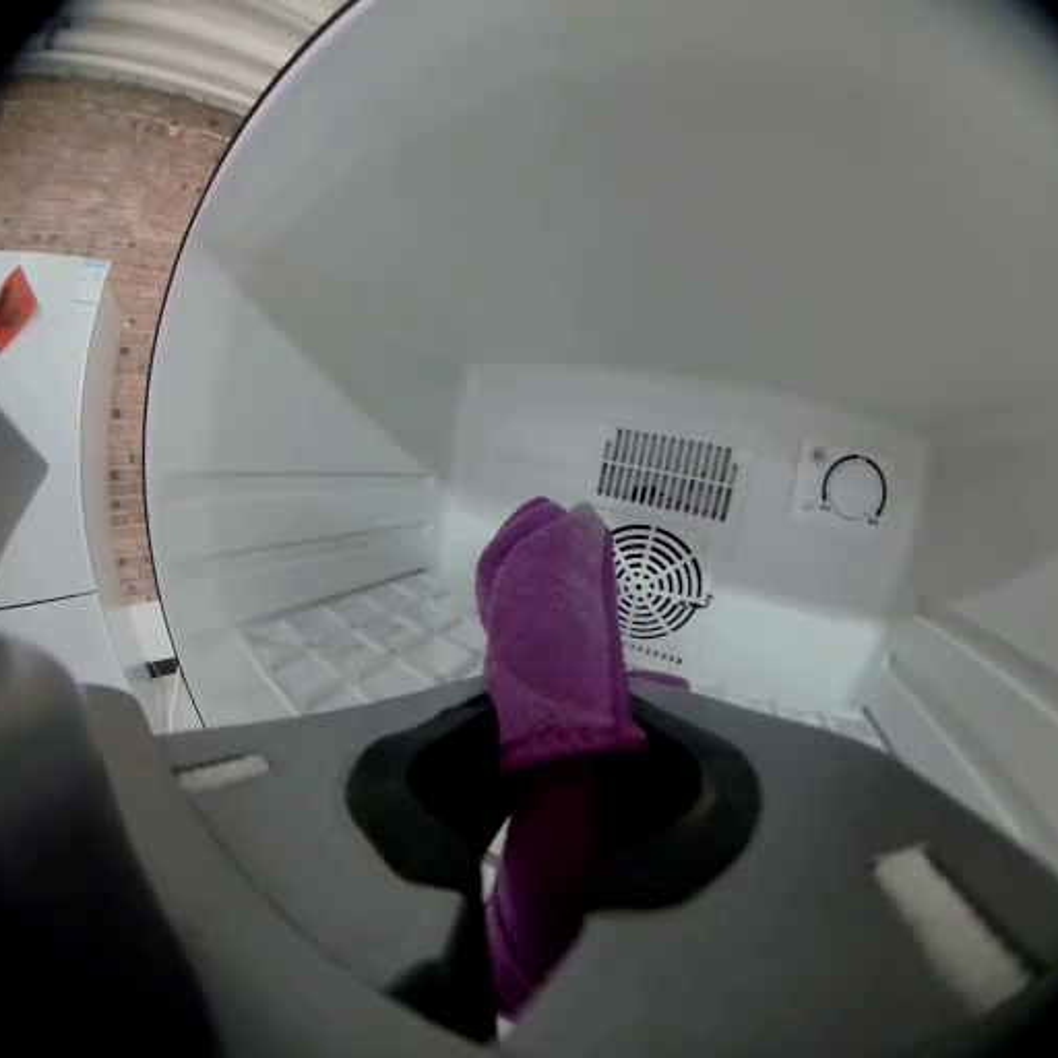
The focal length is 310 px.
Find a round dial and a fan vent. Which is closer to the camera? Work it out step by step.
Round dial: at (846, 482), depth ≈ 13.9 cm
Fan vent: at (662, 472), depth ≈ 18.6 cm
Compare the depths: 13.9 < 18.6
Closer to the camera: round dial
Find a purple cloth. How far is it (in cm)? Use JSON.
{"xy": [546, 596], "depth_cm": 9.6}
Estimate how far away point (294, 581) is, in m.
0.16
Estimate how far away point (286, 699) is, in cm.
9.9
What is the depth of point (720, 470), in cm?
17.0
